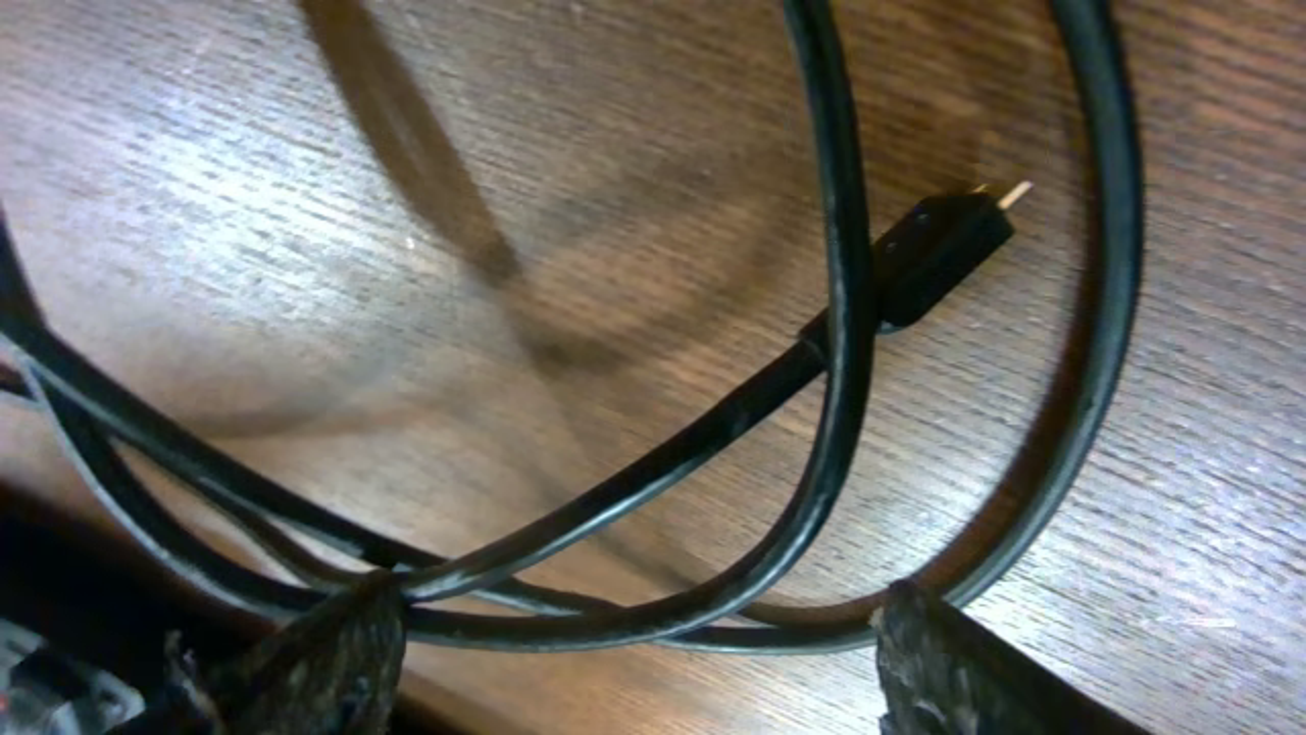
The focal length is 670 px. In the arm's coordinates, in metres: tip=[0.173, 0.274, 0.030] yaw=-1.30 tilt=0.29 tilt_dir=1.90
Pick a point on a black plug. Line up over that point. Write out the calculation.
Black plug: pixel (949, 233)
Where the gripper would land: (708, 457)
Error right in the picture ≈ 0.033 m
Error up in the picture ≈ 0.051 m
Picture right, in the arm's axes = (cos(yaw), sin(yaw)) = (cos(-1.30), sin(-1.30)) = (0.267, -0.964)
Picture up, in the arm's axes = (-sin(yaw), cos(yaw)) = (0.964, 0.267)
Move = error right * picture right + error up * picture up = 0.033 * (0.267, -0.964) + 0.051 * (0.964, 0.267) = (0.058, -0.018) m
Target = tip + move = (0.173, 0.274) + (0.058, -0.018) = (0.231, 0.256) m
Length of the move = sqrt(0.058^2 + (-0.018)^2) = 0.061 m
Lined up to begin with (within 0.02 m)? 0.061 >= 0.02, so no
